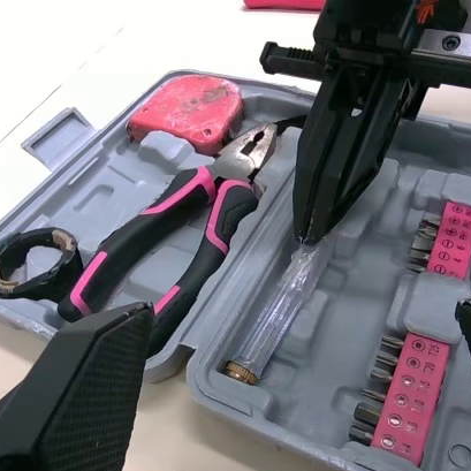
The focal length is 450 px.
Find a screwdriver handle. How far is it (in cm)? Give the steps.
Location: (192, 190)
Opposite edges: (60, 315), (210, 171)
Apparent span = sqrt((210 - 60)^2 + (315 - 171)^2) = 208 px
Real span ≈ 10.0 cm
Distance = focal length * real span / apparent span = 450 * 10.0 / 208 = 21.6 cm
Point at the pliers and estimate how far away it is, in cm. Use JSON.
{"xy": [222, 184], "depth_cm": 23.0}
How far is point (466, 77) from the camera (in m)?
0.161
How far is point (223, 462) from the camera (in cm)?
16.5
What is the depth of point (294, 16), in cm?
41.1
